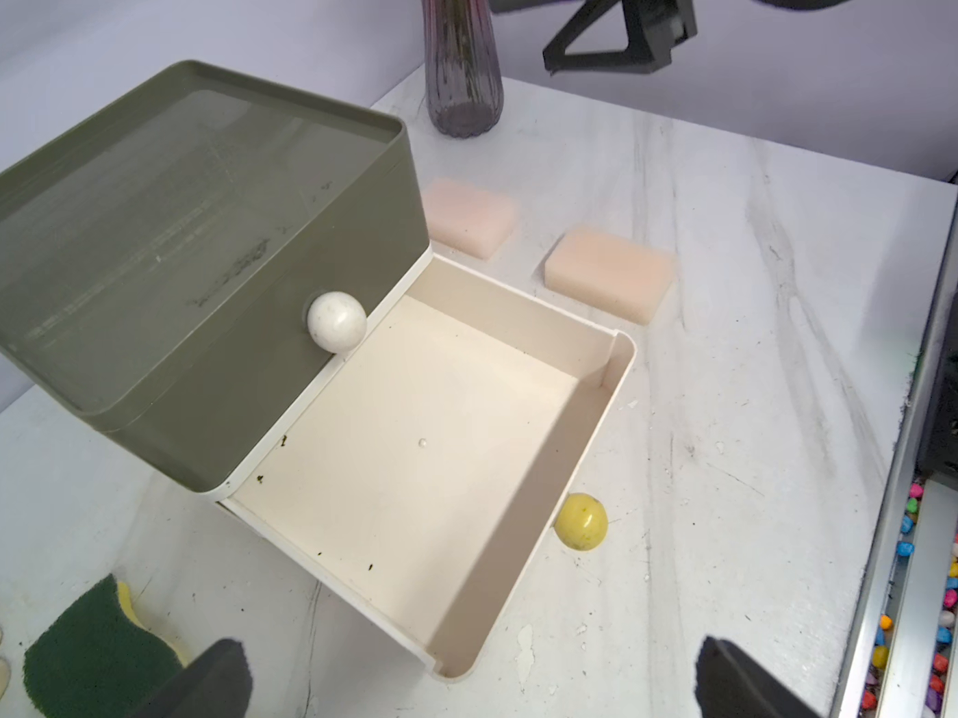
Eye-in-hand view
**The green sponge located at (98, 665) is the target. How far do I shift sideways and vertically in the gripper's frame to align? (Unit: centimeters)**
25.4 centimeters left, then 20.0 centimeters down

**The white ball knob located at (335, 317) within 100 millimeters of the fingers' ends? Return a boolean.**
False

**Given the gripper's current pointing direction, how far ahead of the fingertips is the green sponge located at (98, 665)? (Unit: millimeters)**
140 millimeters

